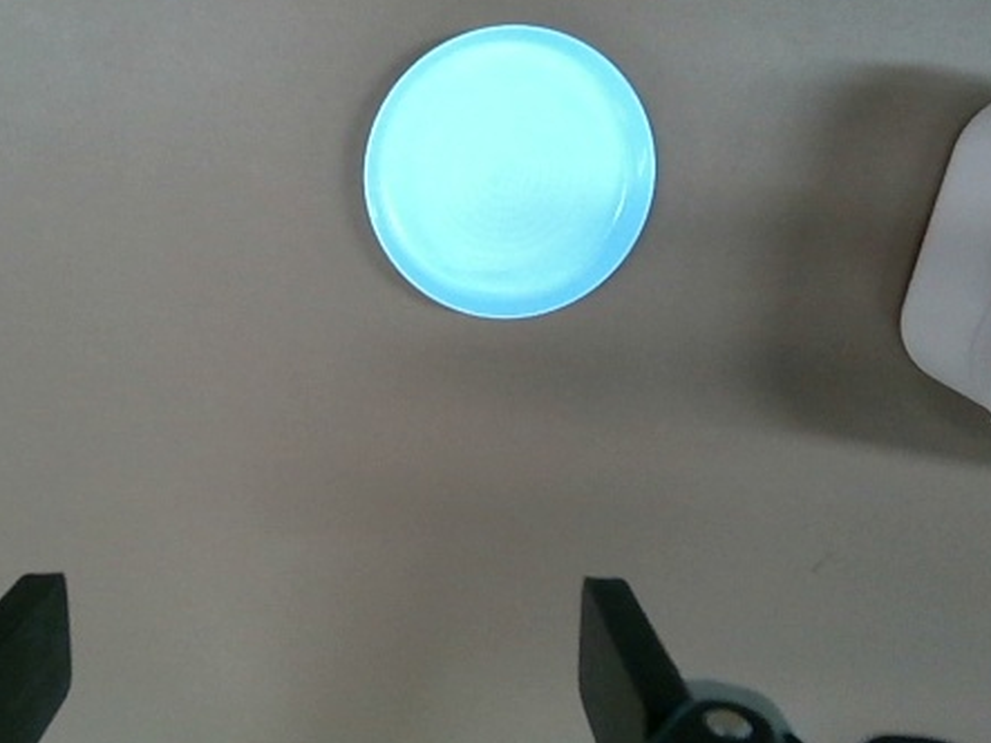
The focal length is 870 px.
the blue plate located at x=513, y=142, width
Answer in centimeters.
Roughly 18.5 centimeters
